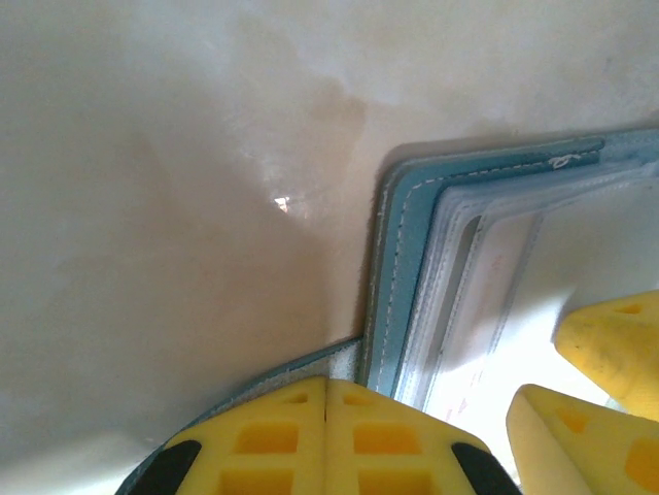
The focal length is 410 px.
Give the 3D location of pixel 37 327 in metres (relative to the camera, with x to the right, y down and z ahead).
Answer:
(-0.040, 0.011, 0.056)

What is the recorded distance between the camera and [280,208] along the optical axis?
0.064 metres

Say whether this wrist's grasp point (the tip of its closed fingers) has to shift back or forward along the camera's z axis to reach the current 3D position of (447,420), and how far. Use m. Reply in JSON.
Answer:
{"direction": "forward", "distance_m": 0.021}

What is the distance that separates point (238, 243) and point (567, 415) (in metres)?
0.071

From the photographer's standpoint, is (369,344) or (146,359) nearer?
(146,359)

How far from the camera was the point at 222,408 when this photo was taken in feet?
0.267

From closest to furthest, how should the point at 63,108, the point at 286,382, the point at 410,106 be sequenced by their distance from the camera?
the point at 63,108 < the point at 410,106 < the point at 286,382

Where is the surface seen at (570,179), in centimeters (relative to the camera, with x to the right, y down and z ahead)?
(5.2, -1.5, 8.4)

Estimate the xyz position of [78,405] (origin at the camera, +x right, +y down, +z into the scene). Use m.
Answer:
(-0.040, 0.025, 0.066)

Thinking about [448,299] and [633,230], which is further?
[633,230]

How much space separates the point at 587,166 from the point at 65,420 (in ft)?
0.374

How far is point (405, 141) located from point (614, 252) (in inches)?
3.20

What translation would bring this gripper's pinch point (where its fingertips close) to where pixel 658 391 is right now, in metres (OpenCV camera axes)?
(0.081, 0.000, 0.004)

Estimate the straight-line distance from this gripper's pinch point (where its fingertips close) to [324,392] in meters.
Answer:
0.012

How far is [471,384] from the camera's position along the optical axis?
10.8cm

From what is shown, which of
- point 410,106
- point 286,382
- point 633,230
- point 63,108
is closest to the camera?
point 63,108

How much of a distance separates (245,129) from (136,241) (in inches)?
0.85

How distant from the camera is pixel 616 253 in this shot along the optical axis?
112mm

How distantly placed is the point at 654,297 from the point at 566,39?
2.93 inches

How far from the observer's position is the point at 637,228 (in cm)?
11.2

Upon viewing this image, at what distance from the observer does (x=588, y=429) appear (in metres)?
0.074

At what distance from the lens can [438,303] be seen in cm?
8.3

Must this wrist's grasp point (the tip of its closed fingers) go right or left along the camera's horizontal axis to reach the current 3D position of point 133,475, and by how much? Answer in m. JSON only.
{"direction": "left", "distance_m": 0.039}

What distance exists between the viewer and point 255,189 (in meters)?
0.060

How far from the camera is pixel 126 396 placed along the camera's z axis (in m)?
0.070

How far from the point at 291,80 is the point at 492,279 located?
0.193 feet

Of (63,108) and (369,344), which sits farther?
(369,344)
